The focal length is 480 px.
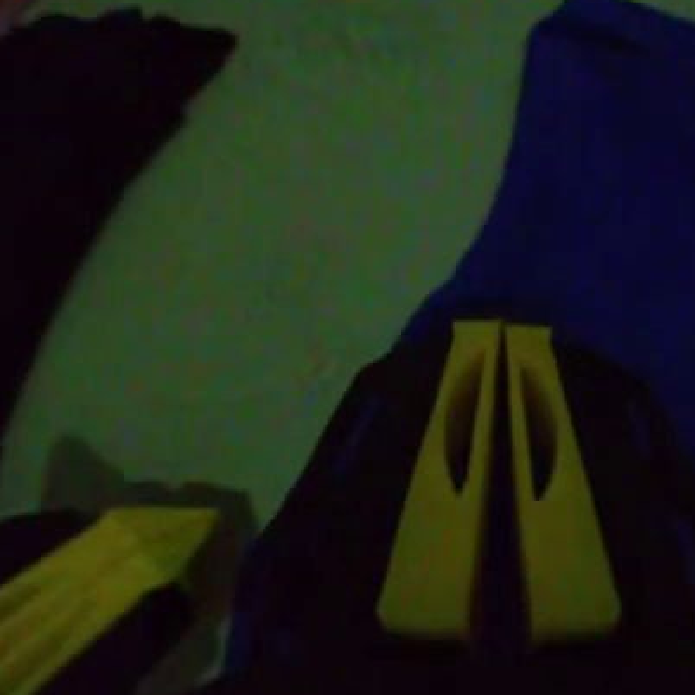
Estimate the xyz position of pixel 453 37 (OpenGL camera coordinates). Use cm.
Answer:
(4.4, 15.8, -21.5)

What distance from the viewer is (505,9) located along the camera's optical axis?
21.3cm

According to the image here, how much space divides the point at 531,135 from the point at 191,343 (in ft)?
0.560

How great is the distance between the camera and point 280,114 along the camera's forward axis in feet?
0.750

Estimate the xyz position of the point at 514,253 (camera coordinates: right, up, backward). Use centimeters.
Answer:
(6.3, 3.7, -17.5)

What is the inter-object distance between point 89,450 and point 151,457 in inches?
1.58

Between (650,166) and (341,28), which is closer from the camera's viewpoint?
(650,166)

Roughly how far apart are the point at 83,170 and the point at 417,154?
0.589 ft

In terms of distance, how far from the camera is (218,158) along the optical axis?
0.232 m

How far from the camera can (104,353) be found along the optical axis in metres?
0.227

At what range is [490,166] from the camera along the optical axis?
0.191 metres

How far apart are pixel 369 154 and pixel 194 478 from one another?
0.156 meters

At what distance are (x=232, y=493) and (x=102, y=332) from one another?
0.340ft

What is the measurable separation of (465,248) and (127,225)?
171 millimetres

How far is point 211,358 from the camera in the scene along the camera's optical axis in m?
0.207

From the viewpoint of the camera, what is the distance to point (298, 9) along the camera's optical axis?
25.1 cm

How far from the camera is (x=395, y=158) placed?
0.204m

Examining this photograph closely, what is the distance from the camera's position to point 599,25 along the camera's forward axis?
188mm

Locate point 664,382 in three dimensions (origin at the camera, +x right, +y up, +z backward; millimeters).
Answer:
(117, -14, -153)

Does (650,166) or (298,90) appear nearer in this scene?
(650,166)
